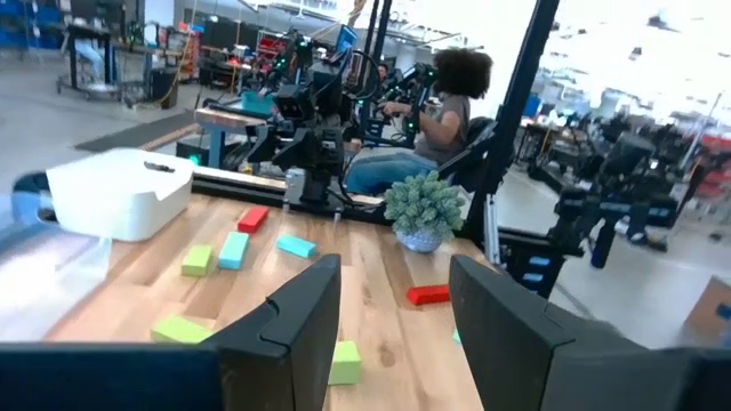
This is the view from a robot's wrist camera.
Always grabbing the rightmost remaining item in view, which of the yellow-green cube located at (197, 262) or the yellow-green block located at (346, 359) gets picked second?
the yellow-green cube
If you ran a tape measure from the lens to each object, which of the yellow-green block located at (346, 359) or the red block located at (430, 295) would give the larger reading?
the red block
For a vector drawn from the yellow-green cube located at (197, 262) to the yellow-green block located at (346, 359) in image coordinates, does its horizontal component point right or left?
right
